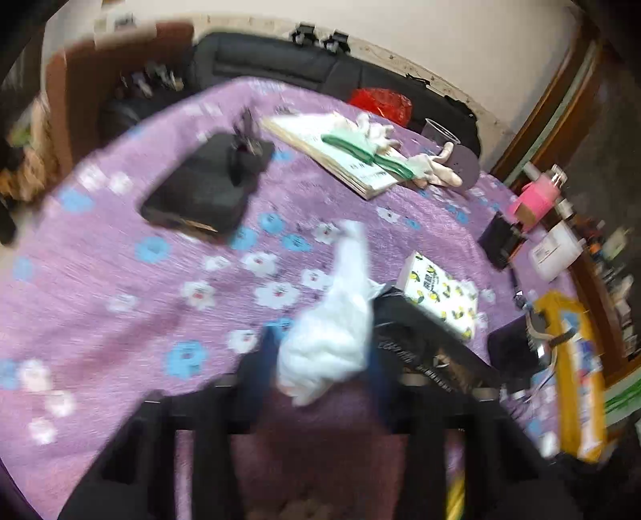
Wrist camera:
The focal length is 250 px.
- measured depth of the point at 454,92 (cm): 111.8
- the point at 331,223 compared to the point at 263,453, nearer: point at 263,453
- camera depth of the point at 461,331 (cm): 15.8
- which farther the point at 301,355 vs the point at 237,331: point at 237,331
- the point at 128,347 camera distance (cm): 10.0
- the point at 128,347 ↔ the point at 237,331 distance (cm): 6.6
